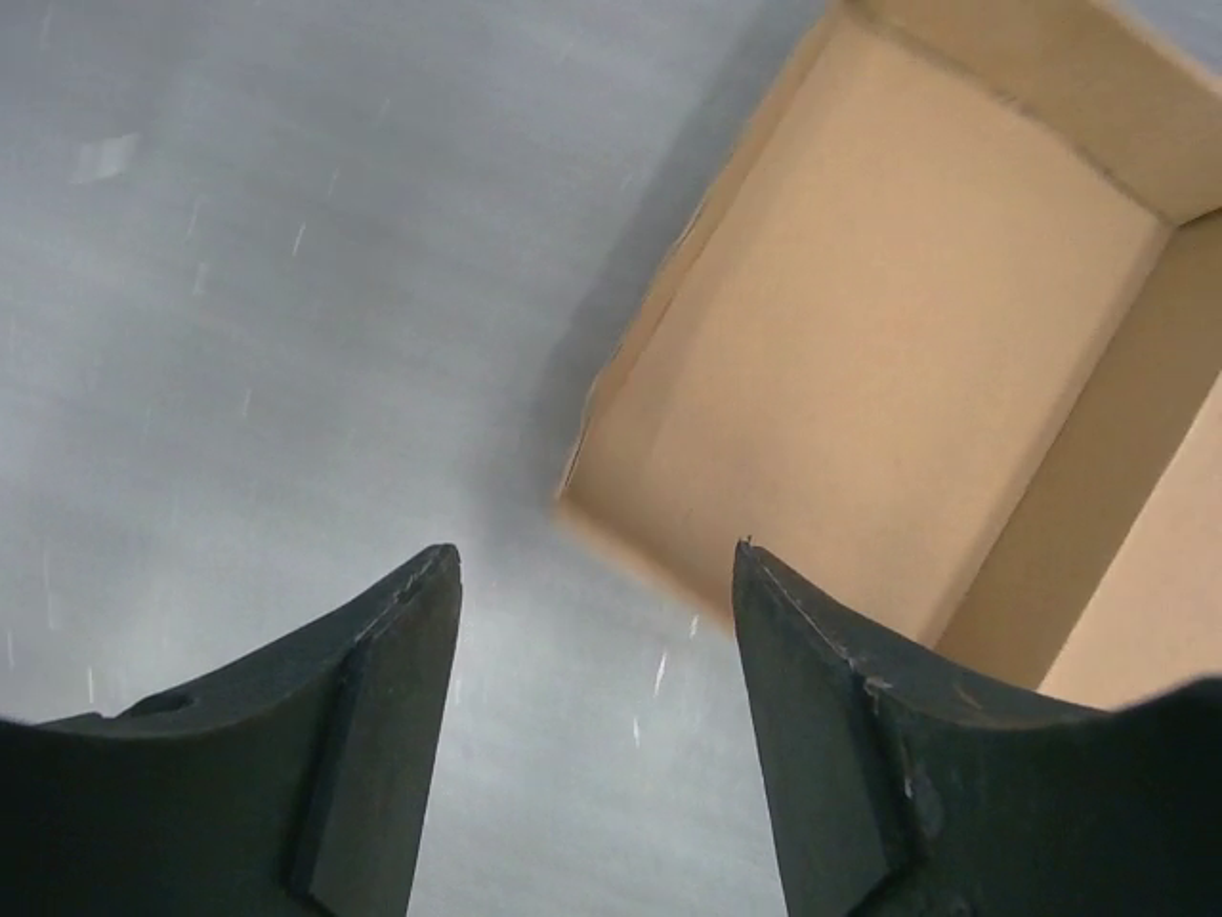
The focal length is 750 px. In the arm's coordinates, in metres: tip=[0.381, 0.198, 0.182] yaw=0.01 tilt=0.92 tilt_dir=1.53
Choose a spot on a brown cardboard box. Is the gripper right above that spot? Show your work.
Brown cardboard box: pixel (919, 362)
Where the gripper would land: (567, 526)
Gap right in the image ~ 0.154 m
Gap up in the image ~ 0.071 m
Image right, in the arm's axes = (cos(yaw), sin(yaw)) = (cos(0.01), sin(0.01)) = (1.000, 0.010)
Image up, in the arm's axes = (-sin(yaw), cos(yaw)) = (-0.010, 1.000)
Move = gap right * image right + gap up * image up = 0.154 * (1.000, 0.010) + 0.071 * (-0.010, 1.000) = (0.153, 0.073) m
New position = tip + move = (0.381, 0.198) + (0.153, 0.073) = (0.534, 0.271) m
Distance to move = sqrt(0.153**2 + 0.073**2) = 0.170 m
Lined up (within 0.02 m)? 0.170 >= 0.02, so no
